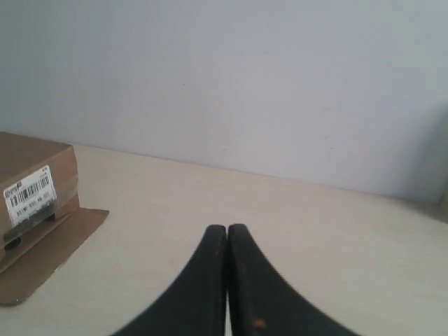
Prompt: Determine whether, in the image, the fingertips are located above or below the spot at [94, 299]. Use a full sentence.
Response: The fingertips appear above the spot at [94, 299] in the image.

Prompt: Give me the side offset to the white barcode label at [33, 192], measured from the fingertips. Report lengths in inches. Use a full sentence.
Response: Lining my fingers up with the white barcode label at [33, 192] takes a sideways move of 9.0 in left.

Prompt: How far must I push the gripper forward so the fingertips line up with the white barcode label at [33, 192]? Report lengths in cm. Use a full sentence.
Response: The axial distance from the jaws to the white barcode label at [33, 192] is 28.4 cm.

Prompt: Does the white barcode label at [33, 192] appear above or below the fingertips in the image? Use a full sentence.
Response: In the image, the white barcode label at [33, 192] is above the fingertips.

